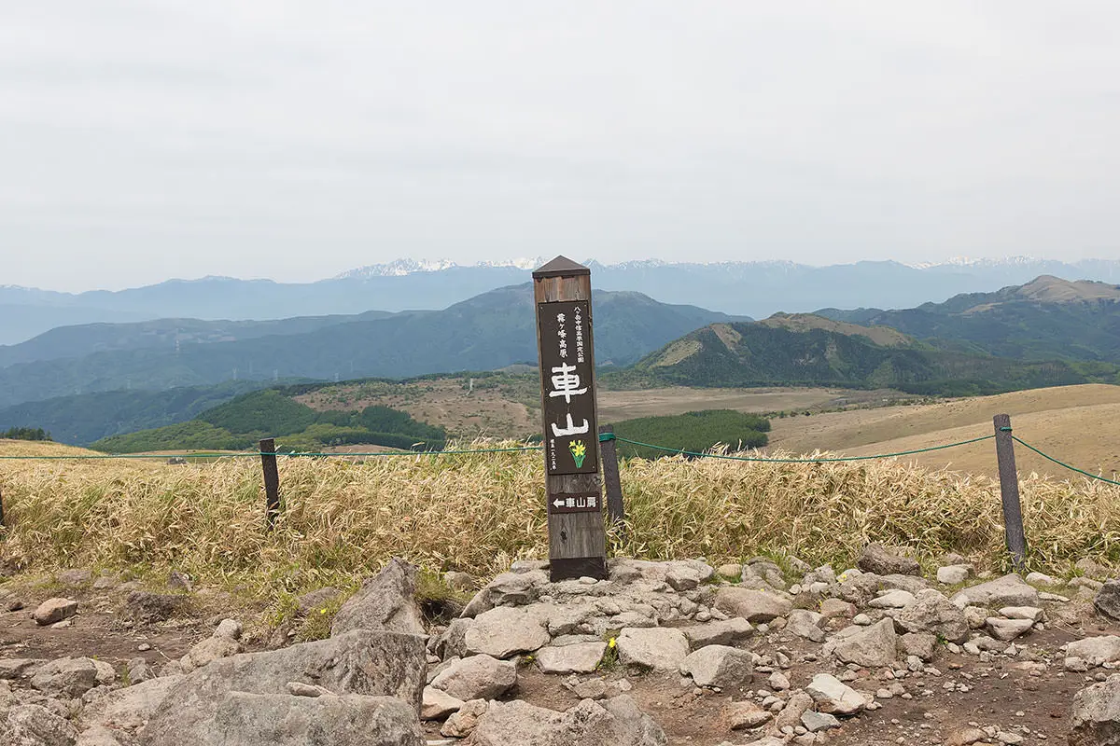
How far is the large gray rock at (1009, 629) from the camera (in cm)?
561.7
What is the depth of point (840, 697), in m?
4.62
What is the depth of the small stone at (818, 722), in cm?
439.8
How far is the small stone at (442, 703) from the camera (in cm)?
482.8
